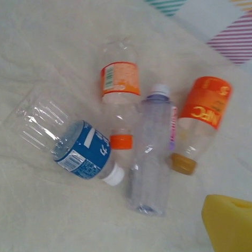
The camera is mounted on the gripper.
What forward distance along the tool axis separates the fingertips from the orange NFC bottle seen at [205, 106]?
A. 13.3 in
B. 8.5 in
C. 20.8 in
B
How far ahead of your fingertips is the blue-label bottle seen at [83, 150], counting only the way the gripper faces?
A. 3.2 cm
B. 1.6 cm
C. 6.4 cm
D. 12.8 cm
D
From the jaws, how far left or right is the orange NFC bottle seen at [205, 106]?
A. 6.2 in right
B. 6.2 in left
A
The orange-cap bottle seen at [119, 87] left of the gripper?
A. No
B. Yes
A
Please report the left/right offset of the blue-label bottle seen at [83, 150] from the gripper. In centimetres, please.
1.4 cm left
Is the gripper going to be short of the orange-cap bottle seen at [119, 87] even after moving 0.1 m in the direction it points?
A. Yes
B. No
A
